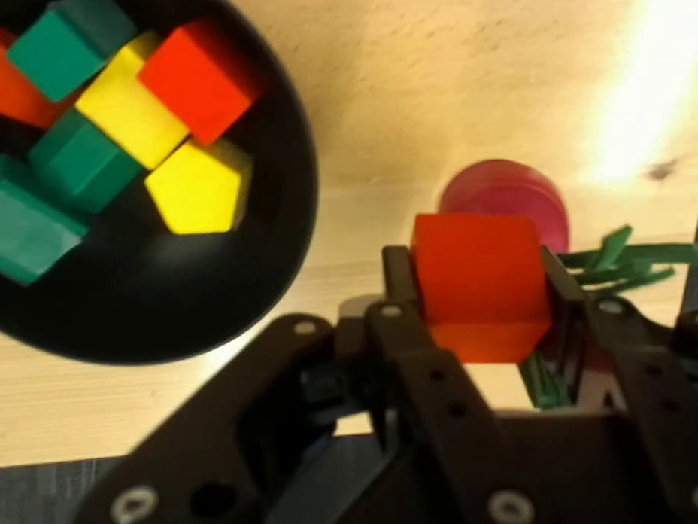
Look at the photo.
Depth estimate for the red-orange block at [481, 272], please.
A. 72.8 cm B. 33.5 cm C. 15.4 cm
Answer: C
What's the camera's distance to the point at [109, 312]?
A. 29.0 cm B. 46.4 cm C. 74.4 cm
Answer: A
What's the distance from my viewpoint to the point at [428, 336]?
A. 8.0 cm B. 11.6 cm
Answer: B
Estimate the distance from the camera to the point at [526, 132].
A. 28.0 cm B. 54.5 cm
Answer: A
Depth estimate for the point at [208, 106], please.
A. 13.8 cm B. 22.8 cm C. 37.7 cm D. 62.3 cm
Answer: B
